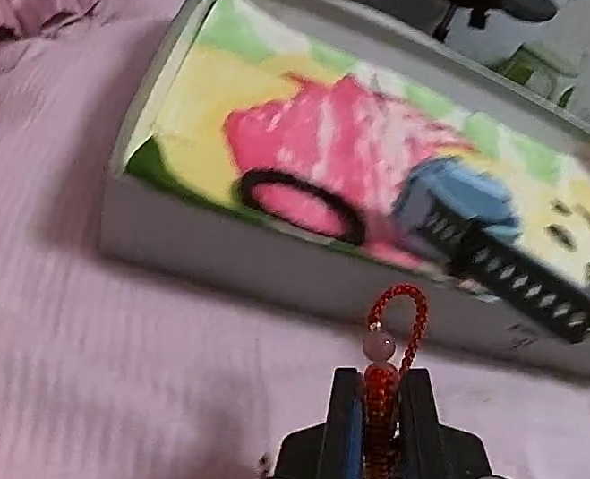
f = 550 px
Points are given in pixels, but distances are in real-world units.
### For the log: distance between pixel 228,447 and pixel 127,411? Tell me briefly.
Best guess: 28 mm.

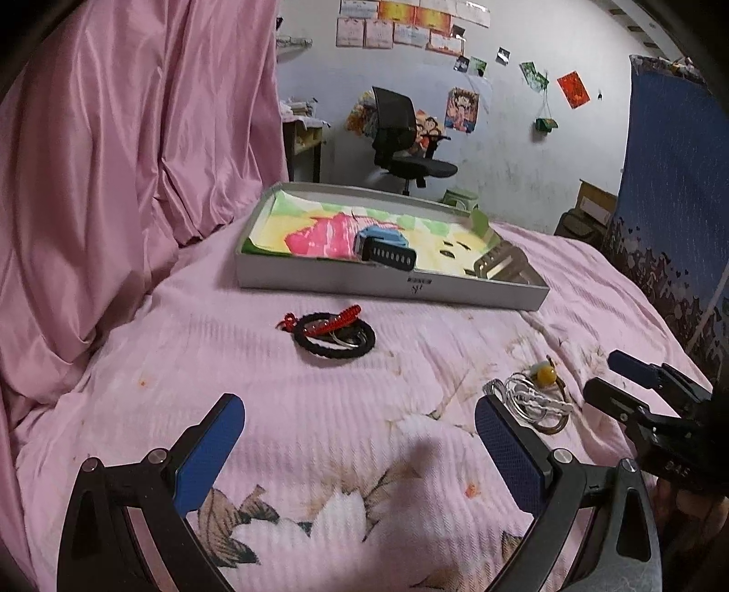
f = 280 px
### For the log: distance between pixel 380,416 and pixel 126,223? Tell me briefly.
Best guess: 405 mm.

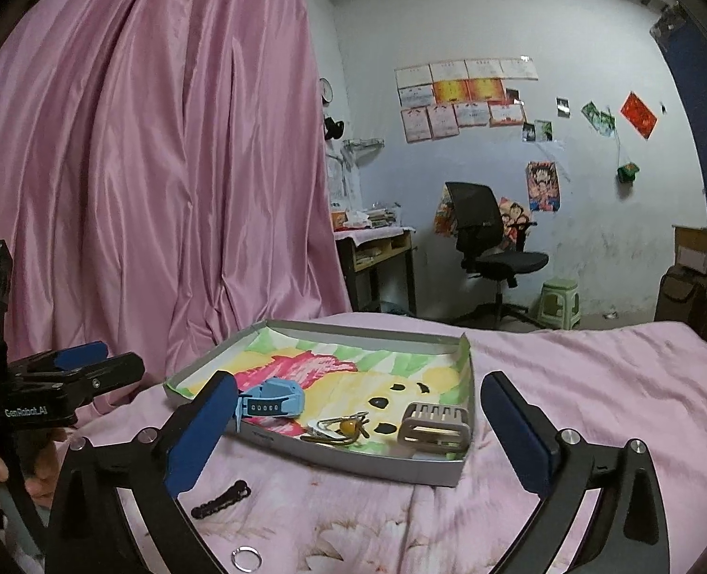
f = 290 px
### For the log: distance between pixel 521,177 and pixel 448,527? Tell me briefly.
Best guess: 2157 mm.

